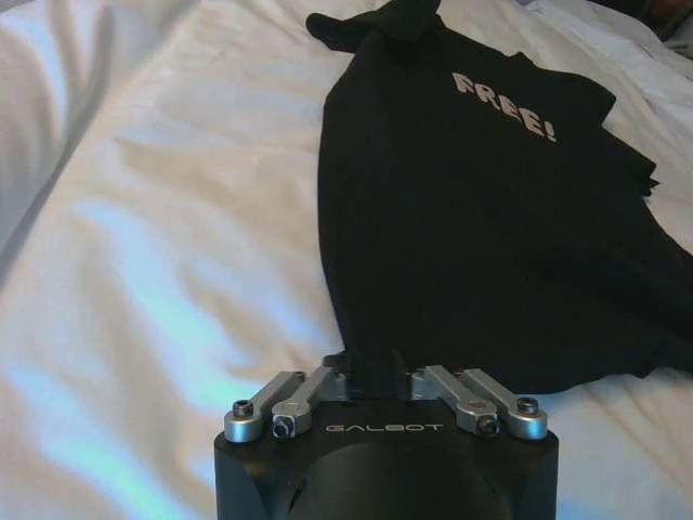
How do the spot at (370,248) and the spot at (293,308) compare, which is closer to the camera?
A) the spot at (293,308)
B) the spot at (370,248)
A
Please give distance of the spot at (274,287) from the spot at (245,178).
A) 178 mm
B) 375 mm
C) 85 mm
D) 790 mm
C
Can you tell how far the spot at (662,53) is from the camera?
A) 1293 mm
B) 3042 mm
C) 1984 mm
A
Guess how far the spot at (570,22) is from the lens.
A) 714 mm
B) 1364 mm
B
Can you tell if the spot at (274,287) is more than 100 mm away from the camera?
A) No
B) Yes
B
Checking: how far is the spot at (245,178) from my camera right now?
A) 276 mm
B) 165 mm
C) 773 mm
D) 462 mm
A
